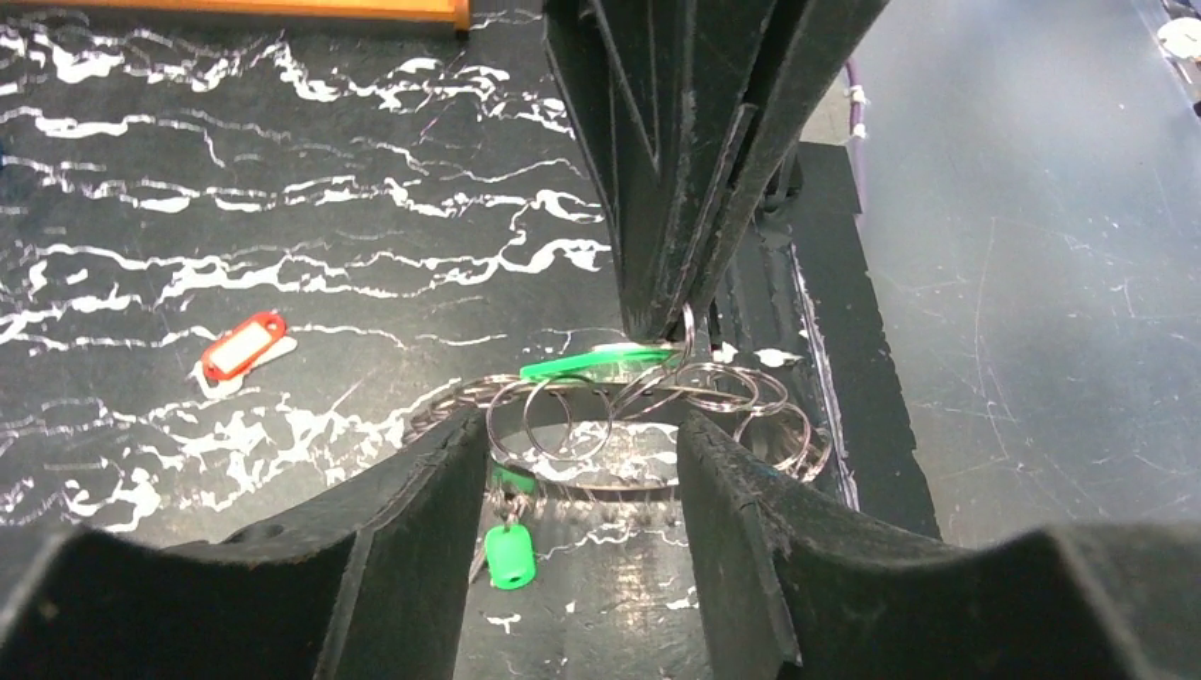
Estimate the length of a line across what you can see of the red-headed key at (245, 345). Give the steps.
True size ≈ 5.0 cm
Endpoints: (206, 376), (280, 318)
Size in pixels = √((280 − 206)² + (376 − 318)²) = 94 px
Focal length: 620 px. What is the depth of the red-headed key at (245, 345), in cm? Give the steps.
Distance from the camera = focal length × true size ÷ size in pixels = 620 × 5.0 ÷ 94 = 33.0 cm
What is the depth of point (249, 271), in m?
0.366
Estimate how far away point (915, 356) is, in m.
0.413
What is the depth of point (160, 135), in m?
0.393
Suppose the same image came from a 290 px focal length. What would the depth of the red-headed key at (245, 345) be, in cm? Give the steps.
Distance from the camera = focal length × true size ÷ size in pixels = 290 × 5.0 ÷ 94 = 15.4 cm
